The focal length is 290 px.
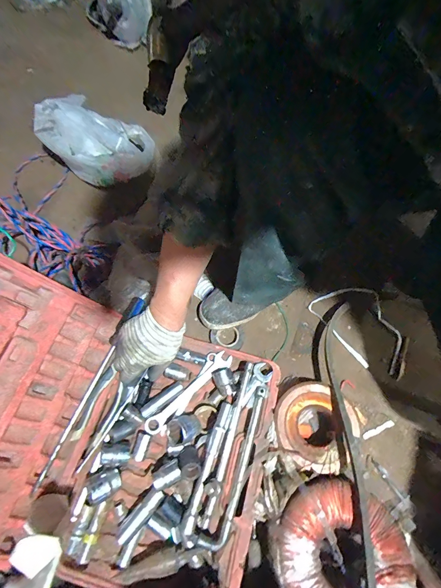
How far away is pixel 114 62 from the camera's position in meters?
1.075

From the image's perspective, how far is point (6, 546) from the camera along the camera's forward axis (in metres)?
0.411

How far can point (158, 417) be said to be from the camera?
1.634ft

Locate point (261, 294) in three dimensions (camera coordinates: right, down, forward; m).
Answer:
(0.069, 0.000, 0.497)

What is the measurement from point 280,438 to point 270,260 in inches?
11.75

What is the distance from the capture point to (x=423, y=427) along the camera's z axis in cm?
51.3

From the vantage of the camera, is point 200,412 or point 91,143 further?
point 91,143

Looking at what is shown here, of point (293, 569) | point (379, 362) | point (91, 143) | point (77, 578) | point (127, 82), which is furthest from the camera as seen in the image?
point (127, 82)

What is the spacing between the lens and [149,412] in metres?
0.496

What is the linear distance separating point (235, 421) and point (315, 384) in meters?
0.153

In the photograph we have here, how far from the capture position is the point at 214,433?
474mm

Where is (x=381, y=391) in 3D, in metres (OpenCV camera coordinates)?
(0.303, 0.182, 0.551)

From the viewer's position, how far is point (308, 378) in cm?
55.7

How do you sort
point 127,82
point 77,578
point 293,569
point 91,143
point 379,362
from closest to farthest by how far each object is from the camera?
1. point 293,569
2. point 77,578
3. point 379,362
4. point 91,143
5. point 127,82

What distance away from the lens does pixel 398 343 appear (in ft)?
1.917

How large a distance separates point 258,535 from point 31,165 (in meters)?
1.020

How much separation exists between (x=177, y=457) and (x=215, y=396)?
0.114 metres

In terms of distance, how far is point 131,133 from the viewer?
2.557ft

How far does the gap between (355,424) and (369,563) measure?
173mm

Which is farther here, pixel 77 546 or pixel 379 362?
pixel 379 362

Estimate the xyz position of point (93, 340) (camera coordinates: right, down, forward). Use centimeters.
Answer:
(-22.6, 8.3, 52.1)

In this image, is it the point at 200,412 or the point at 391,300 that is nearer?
the point at 200,412

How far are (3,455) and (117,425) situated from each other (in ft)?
0.518
